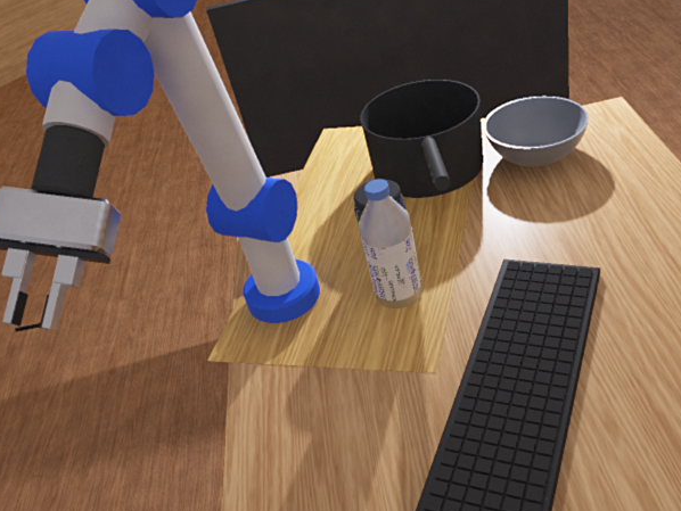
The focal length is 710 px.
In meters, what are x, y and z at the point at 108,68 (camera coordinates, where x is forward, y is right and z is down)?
(0.686, -0.223, -0.180)

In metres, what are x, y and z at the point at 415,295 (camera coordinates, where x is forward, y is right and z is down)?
(0.993, 0.104, 0.055)

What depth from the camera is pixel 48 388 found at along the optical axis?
202.1 cm

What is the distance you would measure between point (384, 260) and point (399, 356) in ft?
0.42

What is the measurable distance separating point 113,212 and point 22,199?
8.4 cm

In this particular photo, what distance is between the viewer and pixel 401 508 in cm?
76.0

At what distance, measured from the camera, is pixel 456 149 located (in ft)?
3.75

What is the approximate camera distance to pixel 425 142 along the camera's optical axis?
1.10 m

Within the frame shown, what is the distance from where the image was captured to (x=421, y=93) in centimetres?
128.0

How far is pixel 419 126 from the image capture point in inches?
51.99

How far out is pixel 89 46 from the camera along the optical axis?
0.68 meters

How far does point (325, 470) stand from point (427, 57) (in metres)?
1.04

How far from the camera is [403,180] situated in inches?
46.41

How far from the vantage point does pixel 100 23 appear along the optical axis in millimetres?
694

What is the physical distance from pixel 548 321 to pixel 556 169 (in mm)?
369

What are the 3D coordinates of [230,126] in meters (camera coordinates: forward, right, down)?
(0.844, -0.130, -0.152)

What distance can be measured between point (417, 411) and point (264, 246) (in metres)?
0.30
